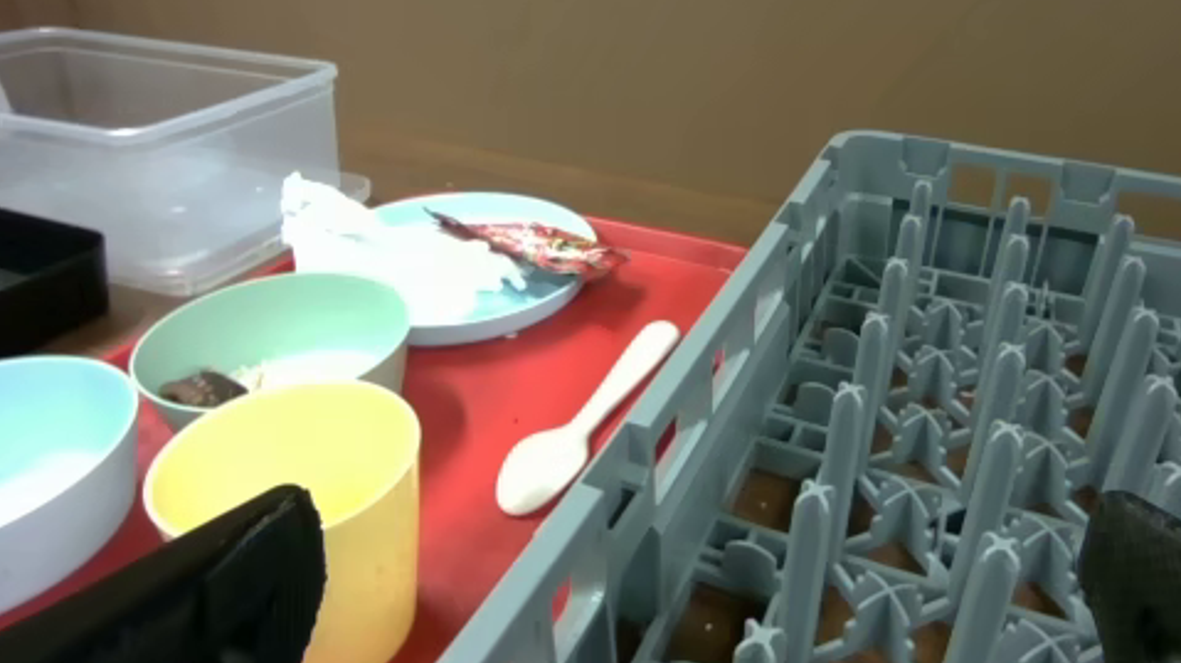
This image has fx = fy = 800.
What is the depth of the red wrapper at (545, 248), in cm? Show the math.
True size ≈ 12.3 cm
Endpoints: (437, 221), (617, 266)
Size in the image = sqrt((617 - 437)^2 + (266 - 221)^2) = 186 px
Distance = focal length * true size / size in the image = 800 * 12.3 / 186 = 52.9 cm
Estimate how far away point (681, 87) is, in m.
0.659
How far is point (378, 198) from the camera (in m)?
0.638
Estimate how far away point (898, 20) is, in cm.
57.9
